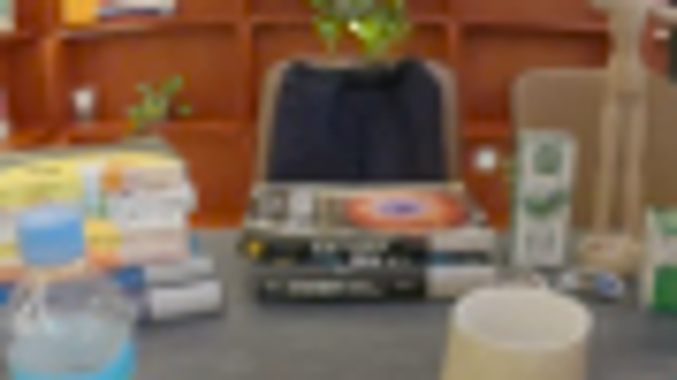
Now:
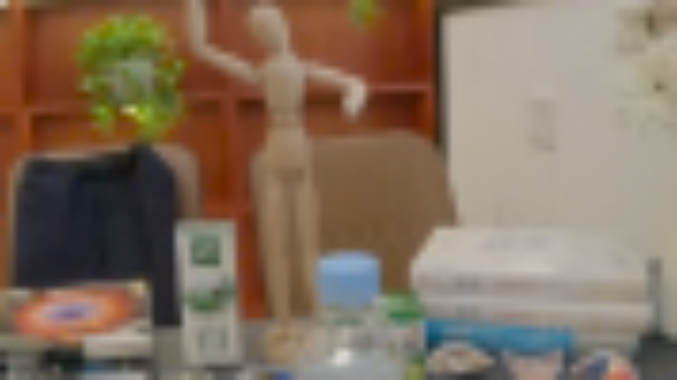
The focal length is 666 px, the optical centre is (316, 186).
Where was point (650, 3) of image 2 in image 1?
out of view
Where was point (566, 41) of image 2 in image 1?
out of view
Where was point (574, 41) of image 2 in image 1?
out of view
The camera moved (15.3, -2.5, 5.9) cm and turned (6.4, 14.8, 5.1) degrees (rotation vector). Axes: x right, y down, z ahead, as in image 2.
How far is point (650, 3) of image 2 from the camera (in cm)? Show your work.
Same point in image 1: out of view, so can't triangulate
Depth by eye ≈ 58.2 cm
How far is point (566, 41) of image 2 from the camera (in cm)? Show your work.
Same point in image 1: out of view, so can't triangulate
Depth by eye ≈ 103.3 cm
